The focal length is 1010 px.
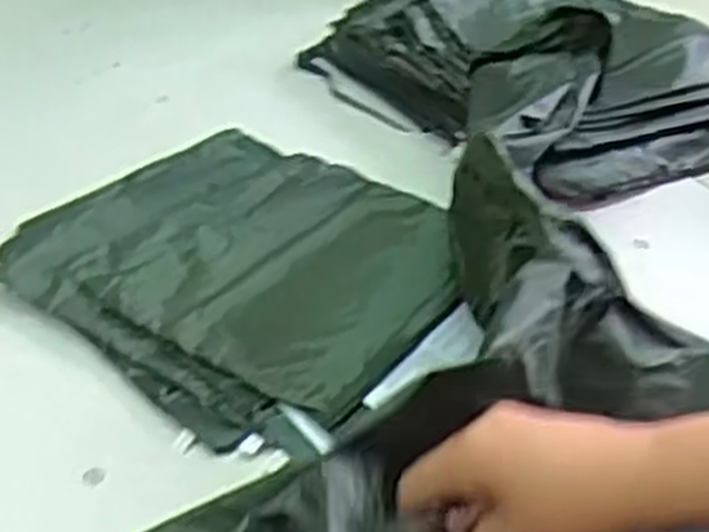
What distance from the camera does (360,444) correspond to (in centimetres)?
48.2

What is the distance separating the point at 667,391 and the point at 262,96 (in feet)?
1.995

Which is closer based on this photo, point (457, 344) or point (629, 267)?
point (457, 344)

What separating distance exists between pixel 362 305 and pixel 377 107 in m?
0.327

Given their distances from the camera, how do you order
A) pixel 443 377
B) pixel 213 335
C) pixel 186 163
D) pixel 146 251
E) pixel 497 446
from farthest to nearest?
pixel 186 163 > pixel 146 251 > pixel 213 335 > pixel 443 377 > pixel 497 446

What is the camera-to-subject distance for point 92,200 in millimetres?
879

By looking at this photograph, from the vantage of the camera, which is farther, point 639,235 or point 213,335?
point 639,235

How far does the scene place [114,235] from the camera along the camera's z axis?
845 millimetres

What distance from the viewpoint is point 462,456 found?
0.454 meters

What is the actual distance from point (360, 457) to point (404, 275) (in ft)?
1.104

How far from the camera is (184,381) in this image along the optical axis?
0.699 meters

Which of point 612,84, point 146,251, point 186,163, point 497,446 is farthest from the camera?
point 612,84

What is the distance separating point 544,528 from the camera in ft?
1.428

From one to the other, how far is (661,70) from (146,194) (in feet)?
1.858

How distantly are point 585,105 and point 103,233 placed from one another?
446 millimetres

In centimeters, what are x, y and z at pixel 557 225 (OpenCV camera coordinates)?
(12.4, -2.5, 62.2)

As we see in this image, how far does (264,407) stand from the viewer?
678 millimetres

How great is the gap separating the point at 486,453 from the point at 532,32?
61.1 cm

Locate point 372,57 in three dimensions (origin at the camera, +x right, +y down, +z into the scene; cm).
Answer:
(1.9, -21.7, 104.9)

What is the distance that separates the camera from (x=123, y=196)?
0.884 meters

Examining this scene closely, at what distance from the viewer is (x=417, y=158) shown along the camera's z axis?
3.343 ft

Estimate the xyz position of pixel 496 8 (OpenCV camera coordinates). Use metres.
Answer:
(0.171, -0.311, 1.226)

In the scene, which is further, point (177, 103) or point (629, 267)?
point (177, 103)
